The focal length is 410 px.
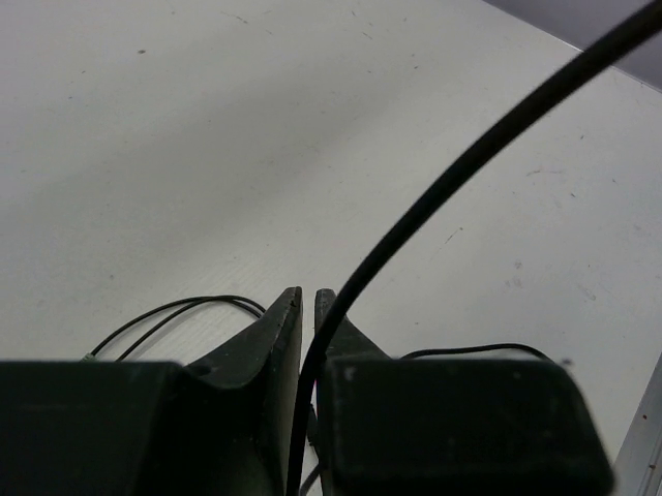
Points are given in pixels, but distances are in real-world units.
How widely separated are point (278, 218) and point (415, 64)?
0.245 meters

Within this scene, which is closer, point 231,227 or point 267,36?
point 231,227

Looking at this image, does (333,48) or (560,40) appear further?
(560,40)

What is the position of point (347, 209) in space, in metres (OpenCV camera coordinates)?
(0.018, -0.032, 0.305)

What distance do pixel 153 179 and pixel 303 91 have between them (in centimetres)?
16.1

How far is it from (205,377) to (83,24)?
0.453 m

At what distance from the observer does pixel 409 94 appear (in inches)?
15.31

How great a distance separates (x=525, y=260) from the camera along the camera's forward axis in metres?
0.298

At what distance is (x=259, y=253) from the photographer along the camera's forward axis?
0.276 metres

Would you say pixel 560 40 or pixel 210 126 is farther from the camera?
pixel 560 40

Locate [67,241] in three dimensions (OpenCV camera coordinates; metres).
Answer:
(-0.167, -0.007, 0.264)

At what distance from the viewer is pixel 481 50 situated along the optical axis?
0.447 metres

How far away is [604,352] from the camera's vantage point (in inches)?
10.45

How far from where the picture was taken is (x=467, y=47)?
17.61 inches

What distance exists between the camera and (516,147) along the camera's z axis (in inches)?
14.41

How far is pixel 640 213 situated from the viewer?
338 mm

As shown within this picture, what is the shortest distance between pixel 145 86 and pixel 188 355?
24.9 cm
